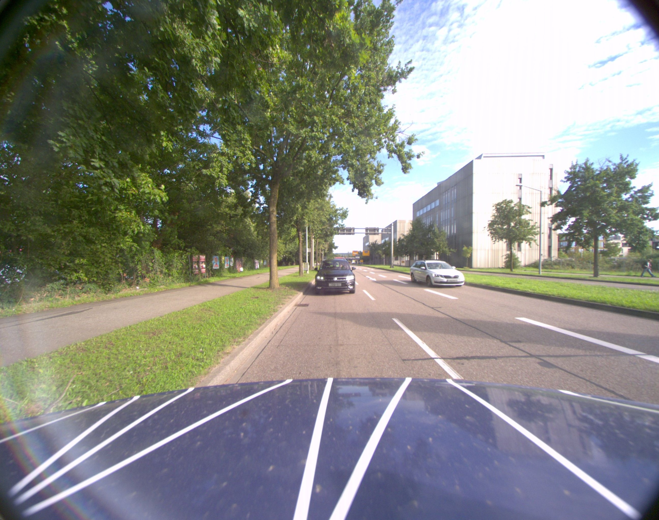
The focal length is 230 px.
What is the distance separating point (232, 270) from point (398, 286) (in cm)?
1732

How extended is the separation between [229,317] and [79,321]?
3.46m

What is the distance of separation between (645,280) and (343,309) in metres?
28.0

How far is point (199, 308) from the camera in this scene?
24.6 ft

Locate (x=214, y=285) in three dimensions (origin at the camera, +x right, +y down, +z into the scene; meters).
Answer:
(-6.92, 1.35, 13.80)

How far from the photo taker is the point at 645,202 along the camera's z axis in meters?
19.2

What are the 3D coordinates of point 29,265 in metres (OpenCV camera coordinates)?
(-9.13, 0.09, 7.00)

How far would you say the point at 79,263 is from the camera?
6.80m

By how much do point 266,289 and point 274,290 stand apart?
1.45m

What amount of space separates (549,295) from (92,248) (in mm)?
16386

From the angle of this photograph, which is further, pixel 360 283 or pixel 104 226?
pixel 360 283

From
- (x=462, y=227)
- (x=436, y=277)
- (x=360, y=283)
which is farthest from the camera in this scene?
(x=462, y=227)

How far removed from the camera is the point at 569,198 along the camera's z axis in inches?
810

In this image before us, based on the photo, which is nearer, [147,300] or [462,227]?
[147,300]

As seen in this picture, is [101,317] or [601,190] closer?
[101,317]

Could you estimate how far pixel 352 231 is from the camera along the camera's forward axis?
36.6m

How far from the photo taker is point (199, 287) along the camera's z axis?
12755 mm

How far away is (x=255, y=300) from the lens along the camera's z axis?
9104 millimetres

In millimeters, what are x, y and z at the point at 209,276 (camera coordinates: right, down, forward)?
(-8828, 1016, 16903)

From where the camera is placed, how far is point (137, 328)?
5.43 meters

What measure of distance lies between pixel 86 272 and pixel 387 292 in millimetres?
11260

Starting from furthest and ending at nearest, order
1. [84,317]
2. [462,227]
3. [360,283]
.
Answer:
1. [462,227]
2. [360,283]
3. [84,317]

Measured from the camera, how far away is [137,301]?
840 centimetres
